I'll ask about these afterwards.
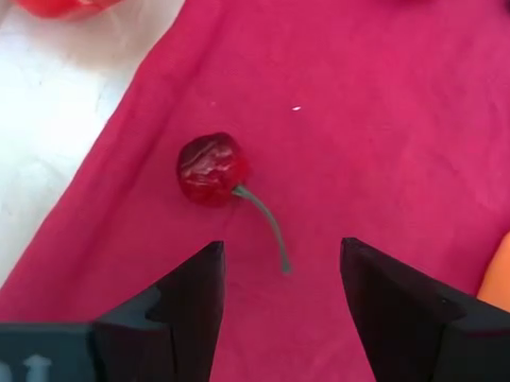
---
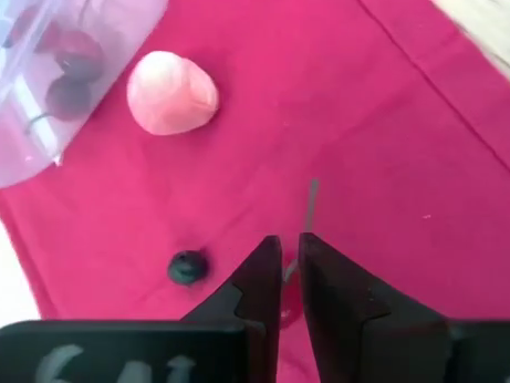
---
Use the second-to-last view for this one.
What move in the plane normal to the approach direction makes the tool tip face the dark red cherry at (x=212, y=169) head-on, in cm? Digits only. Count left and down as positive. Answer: [2.2, -2.5]
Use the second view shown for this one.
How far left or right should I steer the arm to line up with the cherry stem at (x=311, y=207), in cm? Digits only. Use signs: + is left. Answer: -1.0
